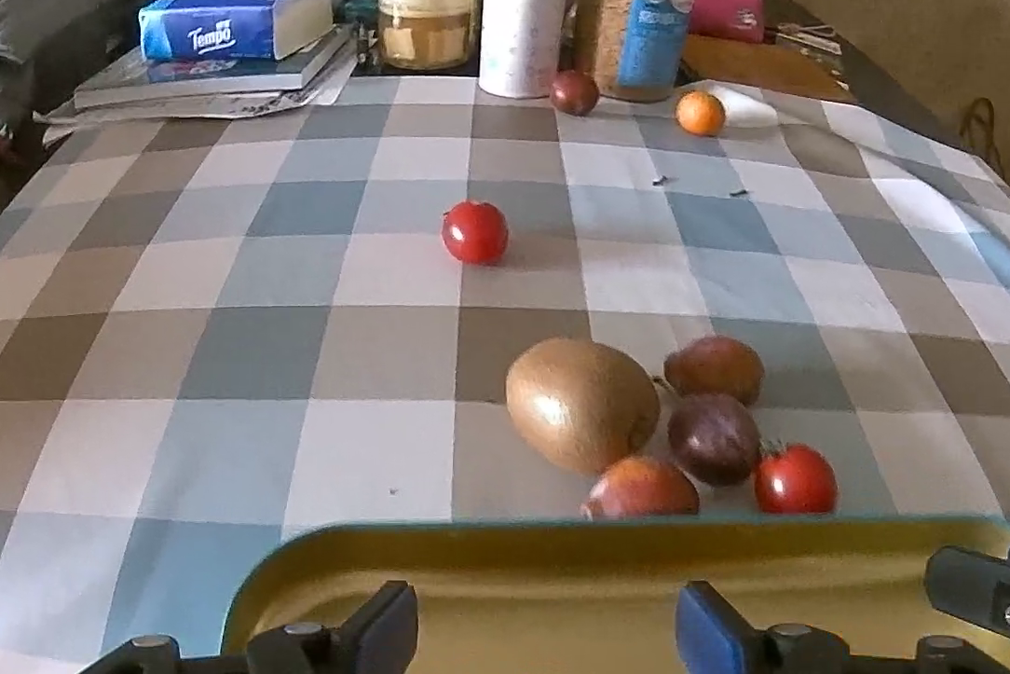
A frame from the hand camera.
What width must the gripper clear to close on the tomato at (474, 231) (cm)? Roughly is fine. Tell me briefly. Answer: About 3cm, judging by the image.
Which one is deeper in the image, the tomato at (474, 231) or the small orange at (702, 114)? Answer in a sentence. Answer: The small orange is further.
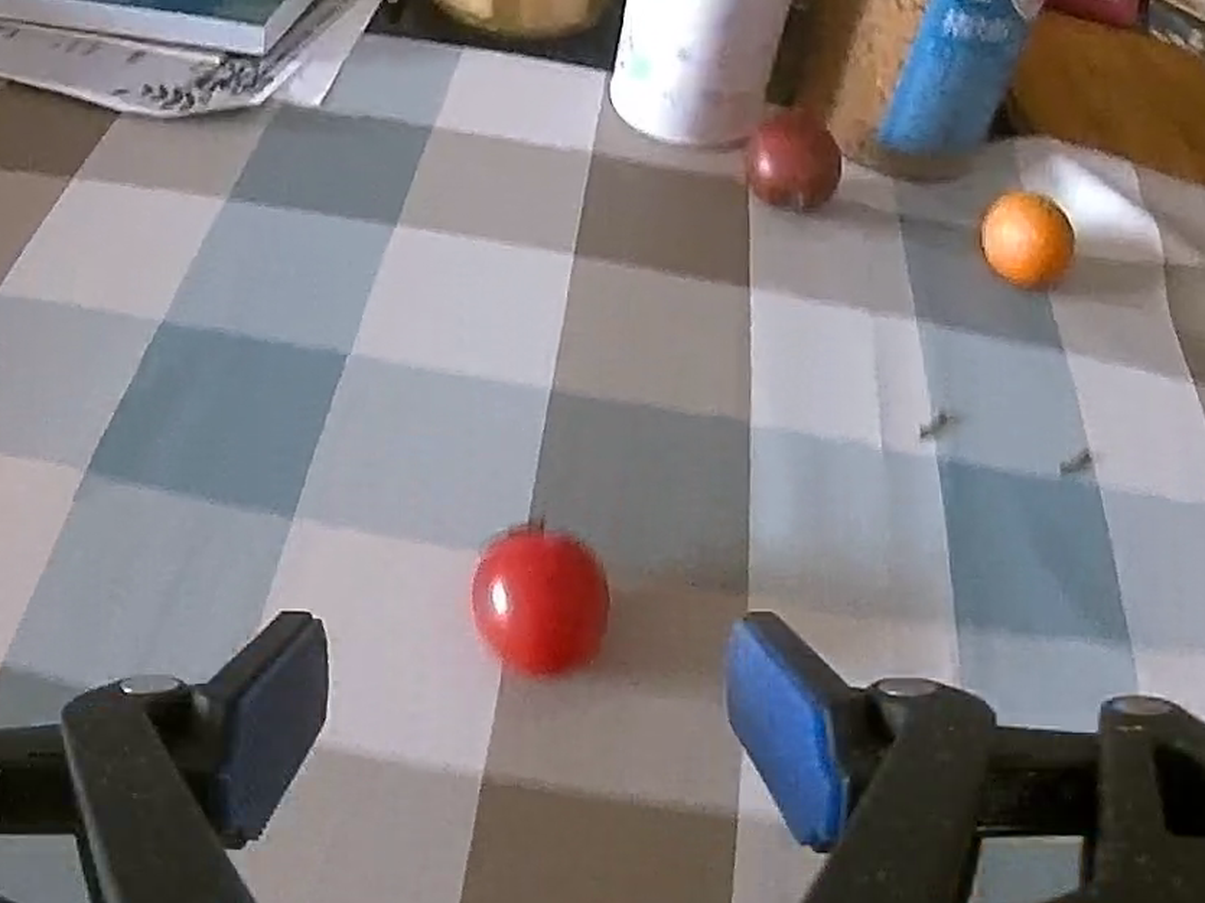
Which one is deeper in the image, the orange or the tomato at (543, 599)? Answer in a sentence. Answer: The orange is further.
